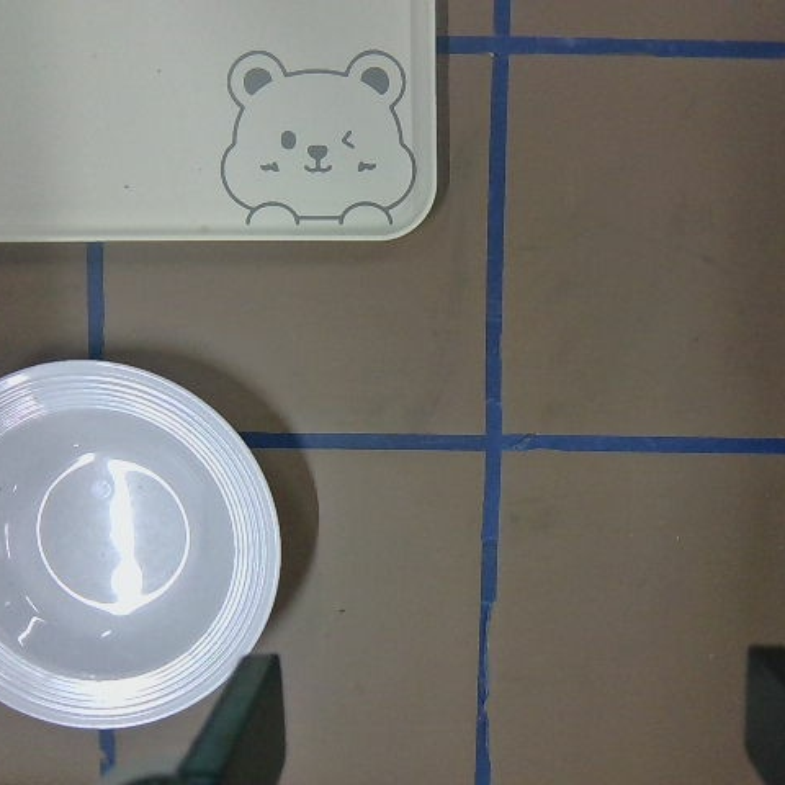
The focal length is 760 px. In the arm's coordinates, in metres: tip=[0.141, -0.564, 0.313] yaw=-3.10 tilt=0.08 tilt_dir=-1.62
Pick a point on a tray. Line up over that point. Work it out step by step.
Tray: at (87, 118)
Going straight down, the gripper lands at: (470, 467)
Gap right in the picture: about -0.223 m
Gap up in the picture: about 0.216 m
Picture right, in the arm's axes = (cos(yaw), sin(yaw)) = (cos(-3.10), sin(-3.10)) = (-0.999, -0.042)
Picture up, in the arm's axes = (-sin(yaw), cos(yaw)) = (0.042, -0.999)
Move = gap right * picture right + gap up * picture up = -0.223 * (-0.999, -0.042) + 0.216 * (0.042, -0.999) = (0.232, -0.206) m
New position = tip + move = (0.141, -0.564) + (0.232, -0.206) = (0.373, -0.770) m
Distance to move = sqrt(0.232^2 + (-0.206)^2) = 0.310 m
Lined up to begin with (within 0.02 m)? 0.310 >= 0.02, so no
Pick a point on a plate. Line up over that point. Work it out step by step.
Plate: at (102, 522)
Going straight down, the gripper lands at: (470, 467)
Gap right in the picture: about -0.231 m
Gap up in the picture: about -0.028 m
Picture right, in the arm's axes = (cos(yaw), sin(yaw)) = (cos(-3.10), sin(-3.10)) = (-0.999, -0.042)
Picture up, in the arm's axes = (-sin(yaw), cos(yaw)) = (0.042, -0.999)
Move = gap right * picture right + gap up * picture up = -0.231 * (-0.999, -0.042) + (-0.028) * (0.042, -0.999) = (0.230, 0.038) m
New position = tip + move = (0.141, -0.564) + (0.230, 0.038) = (0.371, -0.526) m
Distance to move = sqrt(0.230^2 + 0.038^2) = 0.233 m
Lined up to begin with (within 0.02 m)? 0.233 >= 0.02, so no
